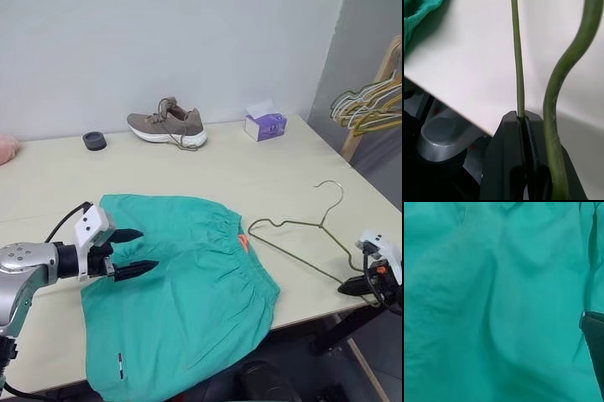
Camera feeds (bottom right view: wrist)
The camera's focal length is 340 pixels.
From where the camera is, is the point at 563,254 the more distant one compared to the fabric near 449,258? yep
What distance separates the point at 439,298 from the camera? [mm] Somewhere near 165 millimetres.
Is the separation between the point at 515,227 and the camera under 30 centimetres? yep
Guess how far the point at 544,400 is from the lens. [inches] The point at 544,400 sits about 6.1 inches away.
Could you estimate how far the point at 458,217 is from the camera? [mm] 206 millimetres.
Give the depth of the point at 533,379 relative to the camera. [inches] Close to 6.1 inches.
